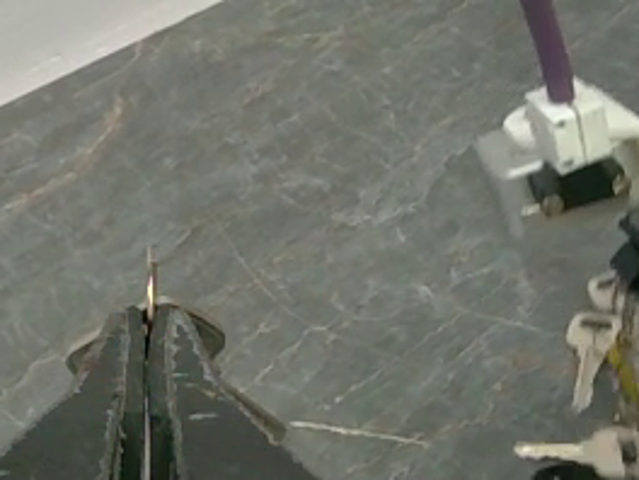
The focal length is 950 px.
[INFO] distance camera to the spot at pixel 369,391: 48.1 cm
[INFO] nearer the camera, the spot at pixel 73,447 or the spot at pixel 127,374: the spot at pixel 73,447
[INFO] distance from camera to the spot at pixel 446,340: 49.2 cm
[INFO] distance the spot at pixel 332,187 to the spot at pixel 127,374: 46.4 cm
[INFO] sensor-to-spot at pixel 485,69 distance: 61.6 cm
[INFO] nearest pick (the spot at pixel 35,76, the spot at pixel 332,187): the spot at pixel 332,187
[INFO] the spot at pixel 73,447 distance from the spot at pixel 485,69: 55.6 cm
